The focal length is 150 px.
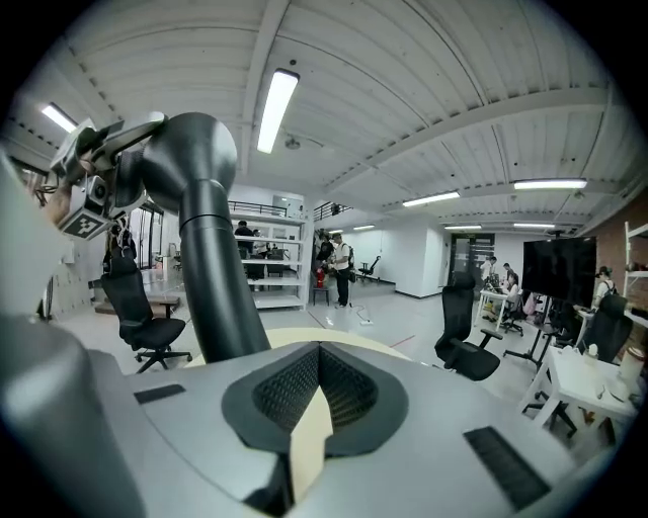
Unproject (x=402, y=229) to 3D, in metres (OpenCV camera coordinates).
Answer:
(2.868, -1.262, 4.916)

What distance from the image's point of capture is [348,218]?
5753 mm

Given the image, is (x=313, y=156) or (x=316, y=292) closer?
(x=313, y=156)

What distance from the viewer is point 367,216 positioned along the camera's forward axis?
17.448ft

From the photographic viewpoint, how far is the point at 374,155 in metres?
2.149

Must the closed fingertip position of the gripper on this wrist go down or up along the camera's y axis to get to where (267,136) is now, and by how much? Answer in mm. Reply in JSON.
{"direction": "up", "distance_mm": 1534}

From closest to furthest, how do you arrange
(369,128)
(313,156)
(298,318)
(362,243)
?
(369,128) < (313,156) < (298,318) < (362,243)

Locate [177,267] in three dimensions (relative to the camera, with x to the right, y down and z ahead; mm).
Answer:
(-5964, 92, 5092)

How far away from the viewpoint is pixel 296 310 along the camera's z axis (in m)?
3.239

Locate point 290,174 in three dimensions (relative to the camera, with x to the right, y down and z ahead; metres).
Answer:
(-0.662, -2.005, 3.074)

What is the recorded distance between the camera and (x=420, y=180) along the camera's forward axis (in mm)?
2626

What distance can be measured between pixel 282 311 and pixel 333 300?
57.50 inches

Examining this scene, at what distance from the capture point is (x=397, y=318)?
3094mm

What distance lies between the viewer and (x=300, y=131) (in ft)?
5.746

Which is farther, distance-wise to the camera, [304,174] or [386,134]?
[304,174]

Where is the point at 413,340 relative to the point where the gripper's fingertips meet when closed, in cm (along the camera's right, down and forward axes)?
(157.0, 120.5, 208.8)

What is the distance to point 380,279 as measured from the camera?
5.912 metres

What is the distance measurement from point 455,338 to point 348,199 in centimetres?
390.0

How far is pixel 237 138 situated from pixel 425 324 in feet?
15.886

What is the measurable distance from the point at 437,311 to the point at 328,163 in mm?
4457

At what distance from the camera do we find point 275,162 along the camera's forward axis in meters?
2.584

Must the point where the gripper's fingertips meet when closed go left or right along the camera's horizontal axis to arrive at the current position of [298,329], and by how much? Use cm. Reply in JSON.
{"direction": "left", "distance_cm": 13.6}

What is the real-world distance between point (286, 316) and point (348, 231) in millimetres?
4806

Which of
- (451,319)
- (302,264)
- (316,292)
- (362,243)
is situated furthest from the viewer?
(362,243)

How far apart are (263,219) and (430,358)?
12.083 ft

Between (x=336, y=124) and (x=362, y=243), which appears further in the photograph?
(x=362, y=243)

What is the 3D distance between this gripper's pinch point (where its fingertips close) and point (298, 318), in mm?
2952
